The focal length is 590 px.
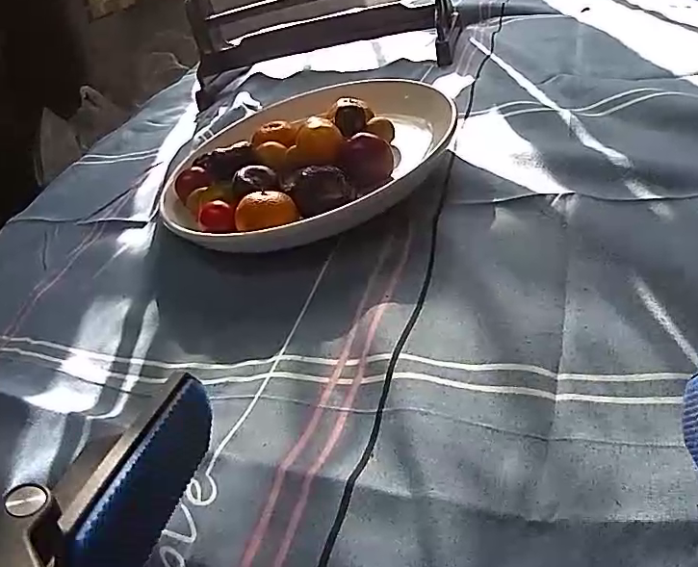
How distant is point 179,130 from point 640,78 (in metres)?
0.55

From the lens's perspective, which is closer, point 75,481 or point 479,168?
point 75,481

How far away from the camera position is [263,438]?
281mm

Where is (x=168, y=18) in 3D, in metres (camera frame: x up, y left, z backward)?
(0.731, 0.545, -1.525)

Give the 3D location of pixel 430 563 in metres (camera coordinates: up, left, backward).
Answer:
(-0.104, -0.026, -0.200)

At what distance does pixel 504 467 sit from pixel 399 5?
0.66 meters

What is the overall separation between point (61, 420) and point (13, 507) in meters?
0.27

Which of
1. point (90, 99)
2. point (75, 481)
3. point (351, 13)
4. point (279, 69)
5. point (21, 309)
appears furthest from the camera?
point (90, 99)

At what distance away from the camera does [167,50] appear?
5.070 ft

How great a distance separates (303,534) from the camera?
0.23 meters

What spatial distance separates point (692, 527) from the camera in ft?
0.57

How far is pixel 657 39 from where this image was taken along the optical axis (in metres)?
0.56

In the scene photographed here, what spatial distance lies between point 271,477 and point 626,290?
0.669 feet

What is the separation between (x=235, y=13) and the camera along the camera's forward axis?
770 millimetres

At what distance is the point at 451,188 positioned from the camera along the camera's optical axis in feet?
1.41

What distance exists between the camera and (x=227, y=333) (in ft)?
1.22

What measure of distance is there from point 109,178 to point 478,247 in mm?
485

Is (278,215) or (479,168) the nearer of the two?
(278,215)

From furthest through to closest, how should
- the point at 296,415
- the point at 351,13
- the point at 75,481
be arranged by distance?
the point at 351,13, the point at 296,415, the point at 75,481

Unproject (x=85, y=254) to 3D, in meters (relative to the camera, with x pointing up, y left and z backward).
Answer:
(0.021, 0.254, -0.529)

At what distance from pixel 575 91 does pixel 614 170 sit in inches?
6.35

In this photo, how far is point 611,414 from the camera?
234 millimetres

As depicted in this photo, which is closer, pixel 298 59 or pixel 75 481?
pixel 75 481
